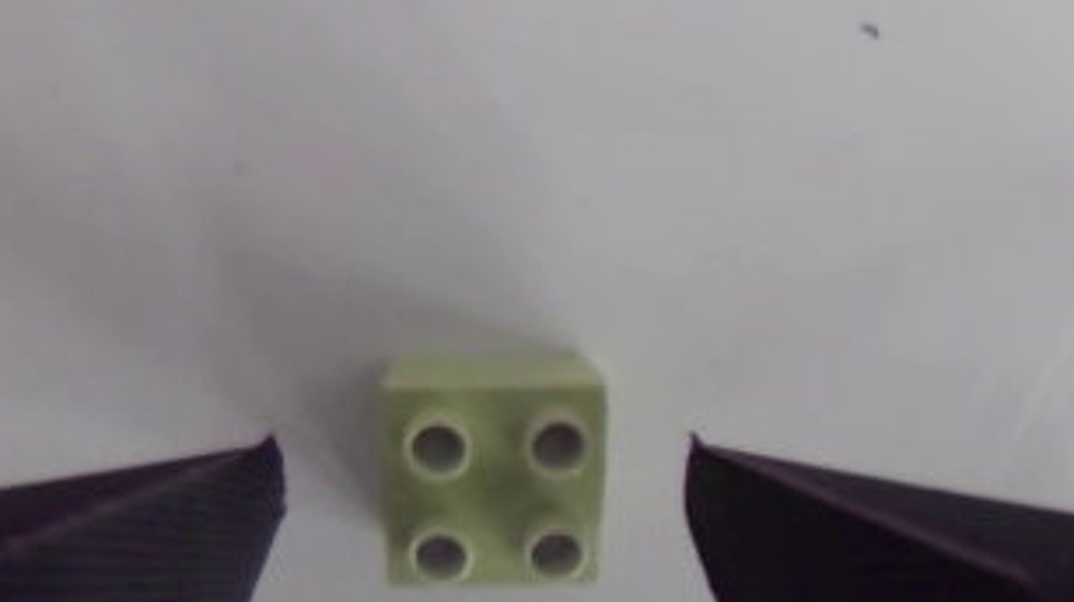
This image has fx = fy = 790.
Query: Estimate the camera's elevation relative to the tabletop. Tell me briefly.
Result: It's 12.4 centimeters up.
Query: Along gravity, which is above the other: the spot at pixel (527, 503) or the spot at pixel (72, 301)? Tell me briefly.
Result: The spot at pixel (527, 503) is higher.
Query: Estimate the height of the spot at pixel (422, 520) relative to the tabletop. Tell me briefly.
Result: It's 2.2 centimeters up.
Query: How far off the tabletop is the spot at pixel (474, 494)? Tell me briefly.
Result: It's 2.2 centimeters up.
